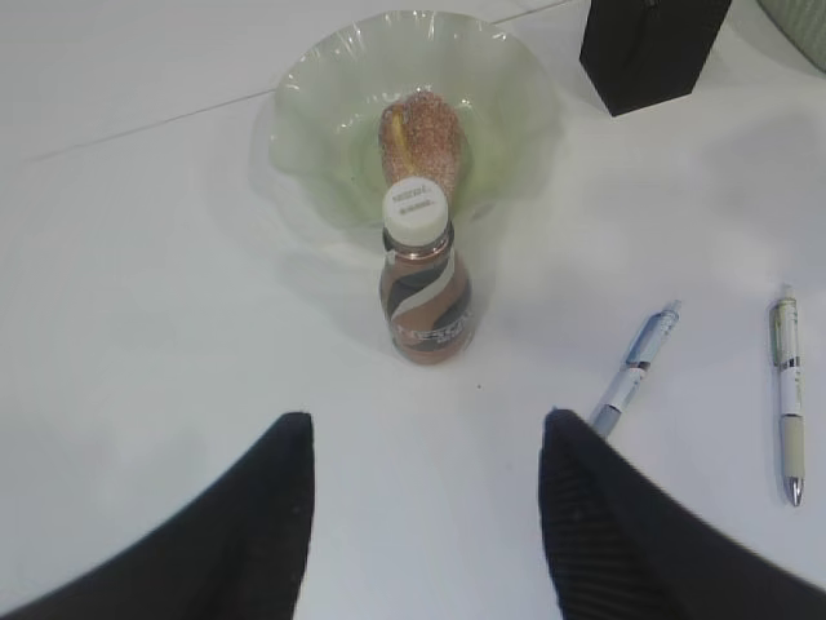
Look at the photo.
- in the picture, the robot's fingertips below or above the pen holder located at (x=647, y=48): below
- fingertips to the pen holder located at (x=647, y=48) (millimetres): 166 right, 69 up, 401 forward
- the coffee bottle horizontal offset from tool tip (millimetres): 3 right
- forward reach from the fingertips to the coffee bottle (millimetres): 223
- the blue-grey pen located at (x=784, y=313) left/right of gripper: right
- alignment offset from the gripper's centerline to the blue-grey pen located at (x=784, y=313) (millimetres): 247 right, 99 down
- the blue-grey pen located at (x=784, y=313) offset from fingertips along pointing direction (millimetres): 301
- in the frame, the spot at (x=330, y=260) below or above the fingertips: above
